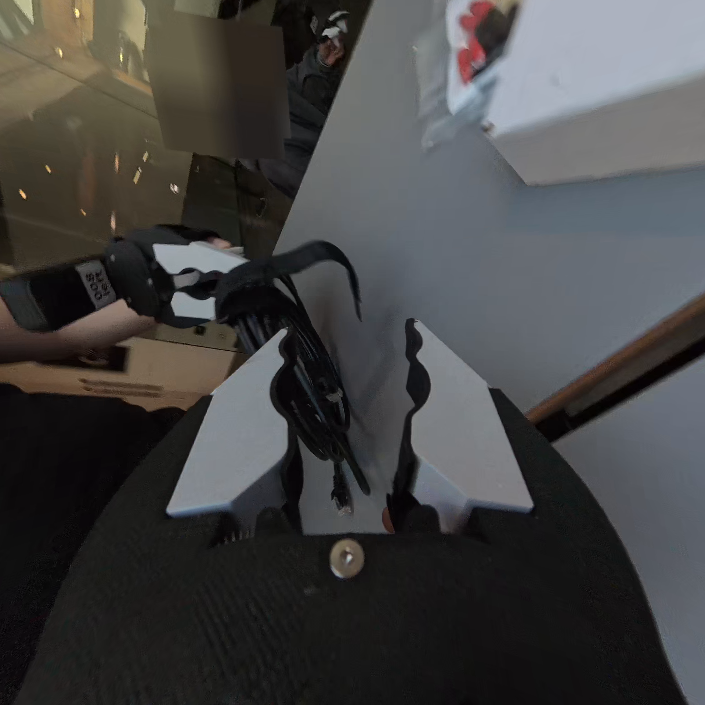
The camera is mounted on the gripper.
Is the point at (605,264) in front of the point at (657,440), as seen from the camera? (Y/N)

N

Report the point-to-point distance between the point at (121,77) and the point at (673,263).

roughly 250.2 cm

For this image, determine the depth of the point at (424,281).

It's roughly 26.7 cm from the lens.

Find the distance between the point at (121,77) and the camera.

Roughly 160.9 cm from the viewpoint.

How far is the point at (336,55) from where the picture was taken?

It's about 124.2 cm away.

